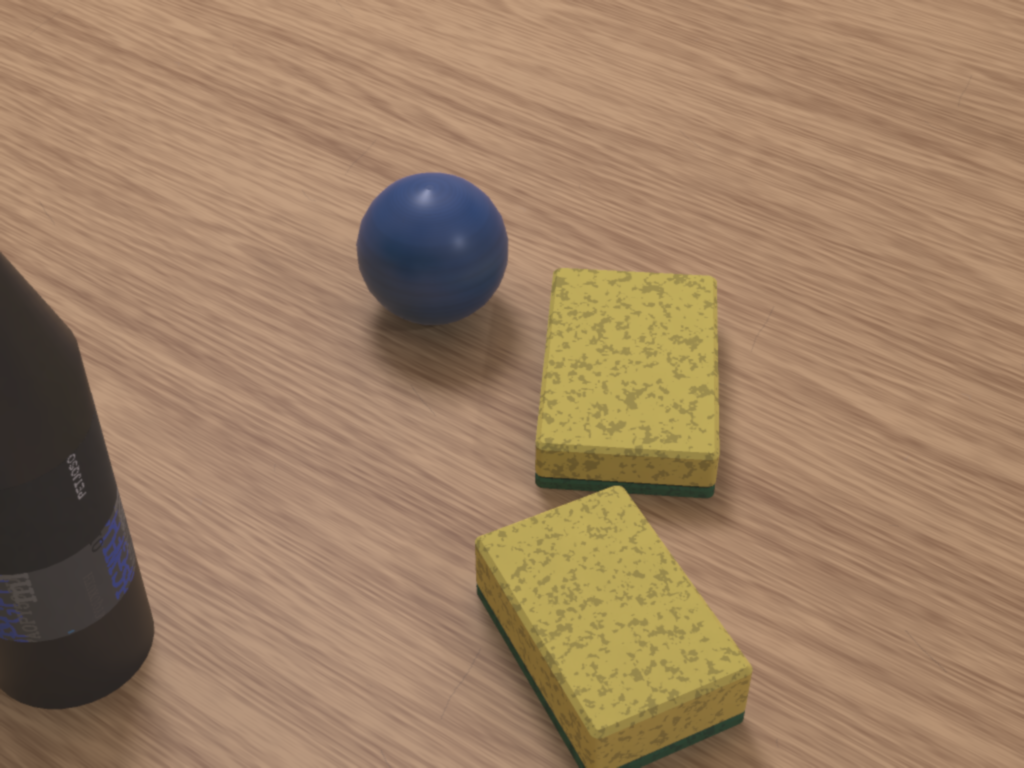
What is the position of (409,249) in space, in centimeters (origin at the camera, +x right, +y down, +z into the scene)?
(-4.3, -5.6, 63.9)

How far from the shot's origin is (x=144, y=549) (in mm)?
593

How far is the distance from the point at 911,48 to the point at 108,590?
55.0 centimetres

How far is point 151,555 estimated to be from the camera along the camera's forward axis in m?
0.59

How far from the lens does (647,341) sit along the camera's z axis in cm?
63.9

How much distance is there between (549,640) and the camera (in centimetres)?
52.2

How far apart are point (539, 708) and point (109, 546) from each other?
0.16m

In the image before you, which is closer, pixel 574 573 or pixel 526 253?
pixel 574 573

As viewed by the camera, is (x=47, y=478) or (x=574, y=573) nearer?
(x=47, y=478)

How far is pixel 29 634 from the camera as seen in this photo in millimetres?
510

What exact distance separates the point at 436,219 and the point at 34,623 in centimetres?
23.6

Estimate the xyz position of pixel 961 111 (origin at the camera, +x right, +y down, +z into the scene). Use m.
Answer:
(0.236, -0.143, 0.804)

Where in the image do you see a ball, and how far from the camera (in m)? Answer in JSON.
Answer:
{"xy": [432, 248], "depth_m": 0.638}

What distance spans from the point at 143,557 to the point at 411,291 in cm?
15.6

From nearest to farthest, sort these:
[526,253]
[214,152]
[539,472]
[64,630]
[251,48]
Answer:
[64,630] < [539,472] < [526,253] < [214,152] < [251,48]

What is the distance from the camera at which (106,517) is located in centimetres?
50.2

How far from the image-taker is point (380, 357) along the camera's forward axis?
2.199ft

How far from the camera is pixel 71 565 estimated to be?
496 millimetres
